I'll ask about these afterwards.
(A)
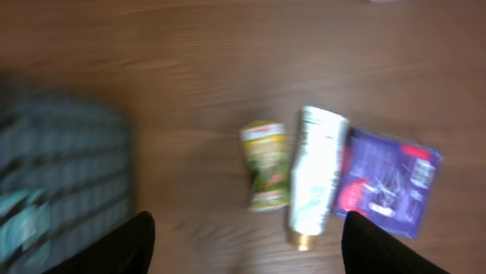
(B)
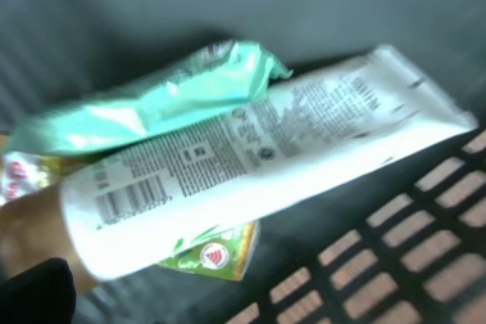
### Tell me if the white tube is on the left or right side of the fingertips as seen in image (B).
right

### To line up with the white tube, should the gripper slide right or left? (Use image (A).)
right

